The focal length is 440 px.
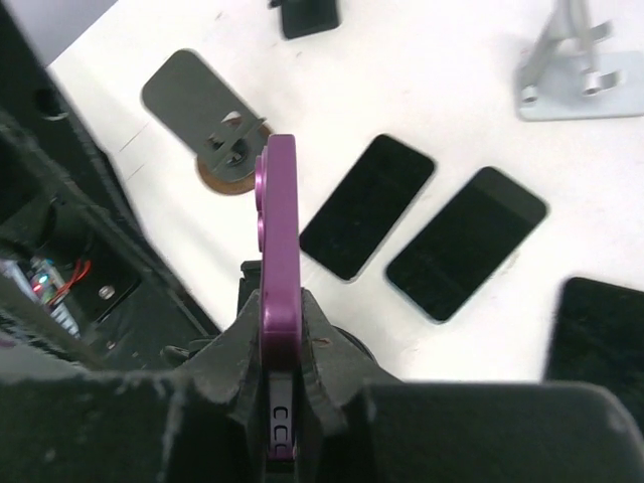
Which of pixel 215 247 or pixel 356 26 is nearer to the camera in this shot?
pixel 215 247

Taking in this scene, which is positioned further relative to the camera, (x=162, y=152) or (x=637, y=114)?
(x=162, y=152)

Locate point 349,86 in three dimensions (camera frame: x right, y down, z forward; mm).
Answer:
(29, -170, 478)

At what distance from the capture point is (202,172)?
476mm

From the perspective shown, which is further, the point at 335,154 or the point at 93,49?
the point at 93,49

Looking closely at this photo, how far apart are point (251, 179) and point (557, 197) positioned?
0.956 ft

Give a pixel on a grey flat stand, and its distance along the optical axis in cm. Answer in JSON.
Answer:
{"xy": [203, 107], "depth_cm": 39.9}

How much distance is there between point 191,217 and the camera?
46.5 centimetres

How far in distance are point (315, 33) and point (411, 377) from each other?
1.290 ft

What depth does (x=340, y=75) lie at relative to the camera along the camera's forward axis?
0.485m

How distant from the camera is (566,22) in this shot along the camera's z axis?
339 mm

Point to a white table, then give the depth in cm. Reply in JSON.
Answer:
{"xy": [455, 131], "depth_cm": 43.8}

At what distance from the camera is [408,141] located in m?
0.444

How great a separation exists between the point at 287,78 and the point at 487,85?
21.3cm

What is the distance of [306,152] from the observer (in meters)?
0.464

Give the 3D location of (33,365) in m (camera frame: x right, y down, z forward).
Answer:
(-0.315, 0.136, 0.447)

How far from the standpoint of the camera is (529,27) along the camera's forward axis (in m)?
0.457

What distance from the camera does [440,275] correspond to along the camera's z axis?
0.392m

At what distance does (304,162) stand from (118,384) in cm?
43.8
